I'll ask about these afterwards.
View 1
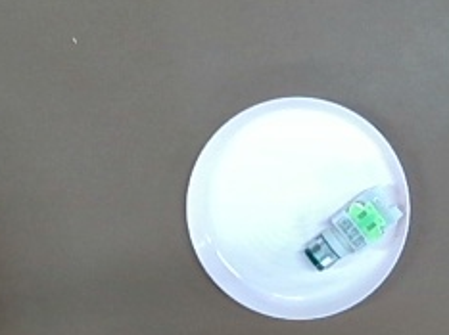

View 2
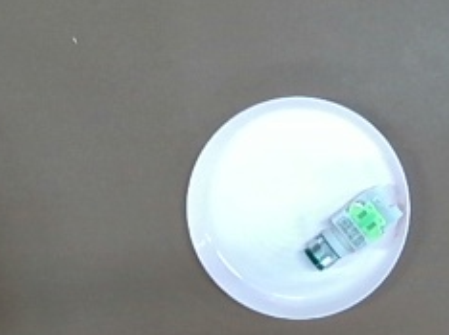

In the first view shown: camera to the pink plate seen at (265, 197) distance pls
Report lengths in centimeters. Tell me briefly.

Depth: 61.9cm.

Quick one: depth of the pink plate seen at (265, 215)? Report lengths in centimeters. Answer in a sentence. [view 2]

It's about 62.1cm away.

